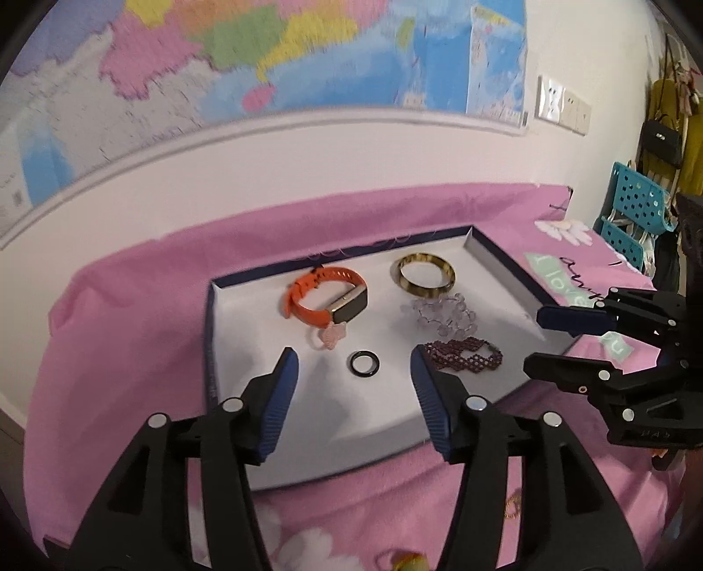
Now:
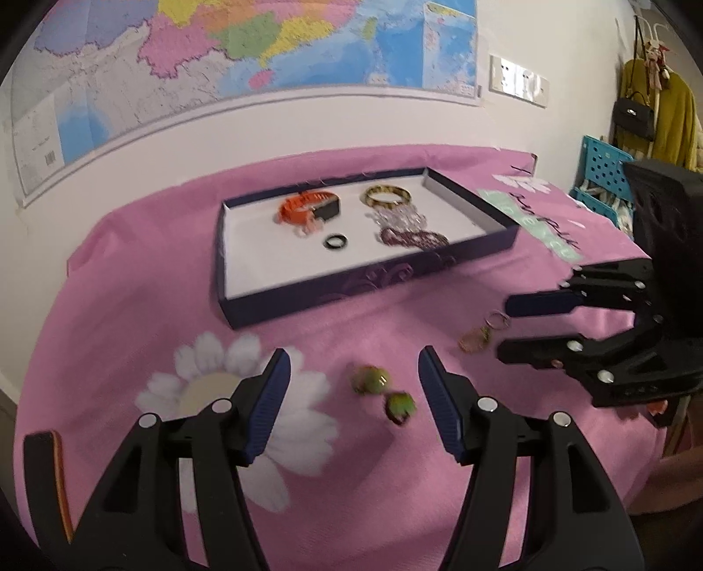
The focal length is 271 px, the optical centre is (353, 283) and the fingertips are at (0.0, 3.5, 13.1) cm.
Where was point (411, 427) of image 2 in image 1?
out of view
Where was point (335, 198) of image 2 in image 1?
[362, 287]
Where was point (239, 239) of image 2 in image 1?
[233, 333]
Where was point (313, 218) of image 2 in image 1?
[332, 323]
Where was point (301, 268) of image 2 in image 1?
[319, 401]
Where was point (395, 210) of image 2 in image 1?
[436, 301]
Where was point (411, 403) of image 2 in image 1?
out of view
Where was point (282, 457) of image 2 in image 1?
out of view
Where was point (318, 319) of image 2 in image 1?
[347, 492]
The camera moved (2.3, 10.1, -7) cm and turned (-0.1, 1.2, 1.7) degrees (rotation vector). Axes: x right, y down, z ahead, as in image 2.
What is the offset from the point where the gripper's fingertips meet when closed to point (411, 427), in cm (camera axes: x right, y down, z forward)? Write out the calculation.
Match in image 1: out of view, so can't triangulate
Depth ≈ 13.6 cm
Right of the camera ≈ 3.3 cm
Down from the camera ≈ 8.2 cm
From the fingertips = (right, down, depth) - fingertips = (3.3, 8.2, 13.6) - (0.0, 3.5, 13.1) = (3.3, 4.7, 0.5) cm
Would the fingertips close on that exact spot? no
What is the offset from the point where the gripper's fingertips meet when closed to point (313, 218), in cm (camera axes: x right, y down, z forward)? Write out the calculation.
Match in image 1: (332, 323)
Lens distortion: small
Corrected for the turn = (332, 323) rotated by (0.1, -1.2, -1.7) degrees = (327, 323)
Disparity in y = 323 - 218 = 105 px
Pixels from centre = 323 - 283 = 40 px
Depth = (focal length * move down - pixels from centre * move ahead) / disparity = (271 * 10.1 - 40 * (-7)) / 105 = (2737.1 - (-280)) / 105 = 3017.1 / 105 = 28.7 cm
Right of the camera ≈ -4.4 cm
Down from the camera ≈ -7.1 cm
From the fingertips = (right, down, depth) - fingertips = (-4.4, -7.1, 28.7) - (0.0, 3.5, 13.1) = (-4.4, -10.6, 15.6) cm
Would the fingertips close on that exact spot? no
